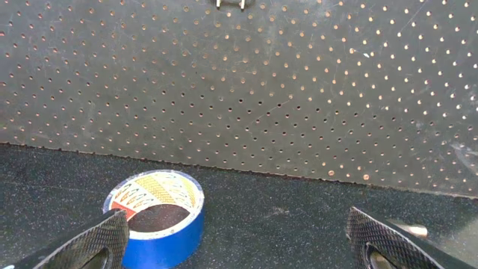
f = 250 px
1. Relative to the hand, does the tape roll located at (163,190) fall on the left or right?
left
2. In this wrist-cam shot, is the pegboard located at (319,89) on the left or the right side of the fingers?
right
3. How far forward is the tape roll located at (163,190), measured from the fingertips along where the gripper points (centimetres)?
14.2
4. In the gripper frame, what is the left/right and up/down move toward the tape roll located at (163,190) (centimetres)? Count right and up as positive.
-8.8, -11.3
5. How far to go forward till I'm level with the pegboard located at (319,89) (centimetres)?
23.6
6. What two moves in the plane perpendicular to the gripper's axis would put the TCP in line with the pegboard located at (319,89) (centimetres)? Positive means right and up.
10.1, -2.2
